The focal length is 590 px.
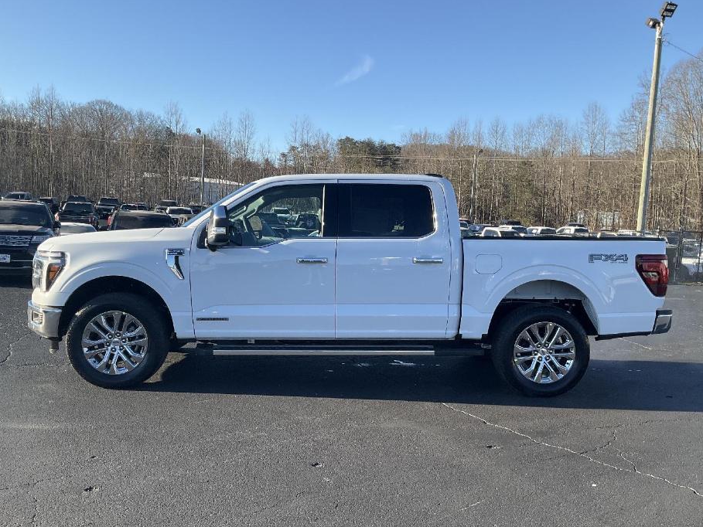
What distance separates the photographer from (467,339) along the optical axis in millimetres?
5911

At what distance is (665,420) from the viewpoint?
5.39m

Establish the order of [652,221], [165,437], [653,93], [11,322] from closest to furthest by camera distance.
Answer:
[165,437], [11,322], [653,93], [652,221]

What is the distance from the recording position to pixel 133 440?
4472 mm

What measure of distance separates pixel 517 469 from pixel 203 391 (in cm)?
307

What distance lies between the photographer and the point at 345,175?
19.6ft

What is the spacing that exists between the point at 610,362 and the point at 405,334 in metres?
3.41

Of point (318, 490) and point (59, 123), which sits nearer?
point (318, 490)

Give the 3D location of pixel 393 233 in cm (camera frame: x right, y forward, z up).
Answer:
(40, 575, 29)

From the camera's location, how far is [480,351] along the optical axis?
591 centimetres

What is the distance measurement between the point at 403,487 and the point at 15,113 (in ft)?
230

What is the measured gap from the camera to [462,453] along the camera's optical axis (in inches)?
175

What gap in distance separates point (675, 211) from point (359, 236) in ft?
178

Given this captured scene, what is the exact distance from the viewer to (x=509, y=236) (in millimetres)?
6035

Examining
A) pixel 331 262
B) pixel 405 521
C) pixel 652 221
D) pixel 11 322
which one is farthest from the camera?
pixel 652 221

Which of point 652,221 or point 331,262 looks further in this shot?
point 652,221

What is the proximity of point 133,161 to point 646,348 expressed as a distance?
60159mm

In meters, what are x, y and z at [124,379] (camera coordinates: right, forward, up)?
(-2.19, 5.65, -1.11)

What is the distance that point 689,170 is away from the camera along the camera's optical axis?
50014mm

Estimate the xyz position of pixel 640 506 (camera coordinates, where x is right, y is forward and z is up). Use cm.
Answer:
(180, 369, -152)

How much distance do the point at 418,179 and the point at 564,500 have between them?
3265mm

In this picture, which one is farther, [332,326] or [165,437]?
[332,326]

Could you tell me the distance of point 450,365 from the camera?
718 centimetres
